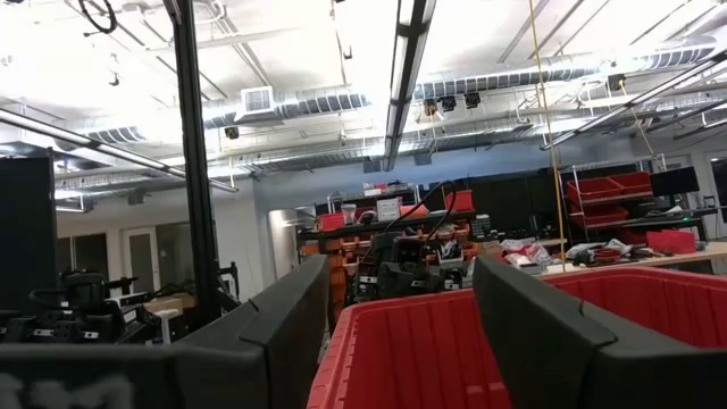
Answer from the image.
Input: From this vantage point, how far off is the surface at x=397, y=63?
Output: 2.39 m
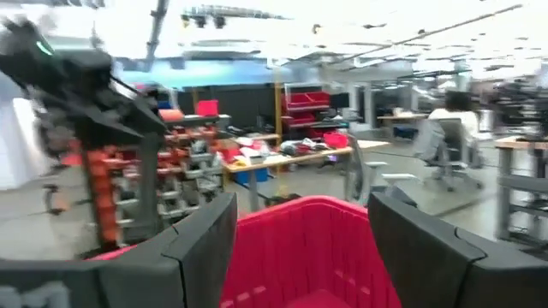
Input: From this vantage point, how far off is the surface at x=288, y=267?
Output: 0.51 m
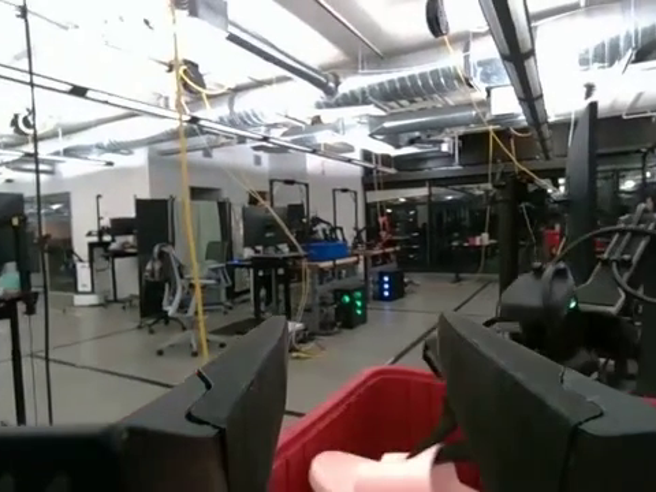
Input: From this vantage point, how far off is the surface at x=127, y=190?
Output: 5.72 m
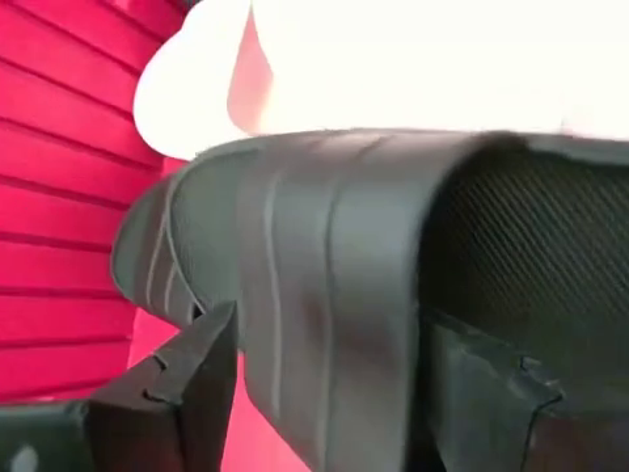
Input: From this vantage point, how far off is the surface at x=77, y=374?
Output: 0.27 m
